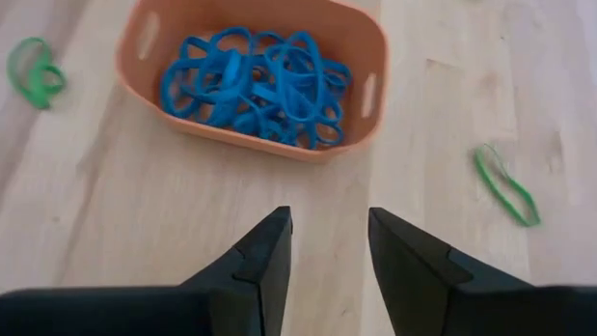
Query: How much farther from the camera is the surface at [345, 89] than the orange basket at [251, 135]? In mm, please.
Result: The gap is 33 mm.
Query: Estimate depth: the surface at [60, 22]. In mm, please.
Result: Roughly 222 mm.
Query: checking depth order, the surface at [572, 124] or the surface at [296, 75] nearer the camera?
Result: The surface at [296, 75] is nearer the lens.
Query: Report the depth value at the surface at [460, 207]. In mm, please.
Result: 254 mm.
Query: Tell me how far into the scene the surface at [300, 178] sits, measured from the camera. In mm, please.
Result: It's roughly 230 mm from the lens.
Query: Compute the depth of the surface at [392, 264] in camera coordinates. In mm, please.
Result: Roughly 86 mm from the viewpoint.
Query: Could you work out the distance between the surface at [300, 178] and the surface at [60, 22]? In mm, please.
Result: That's roughly 204 mm.
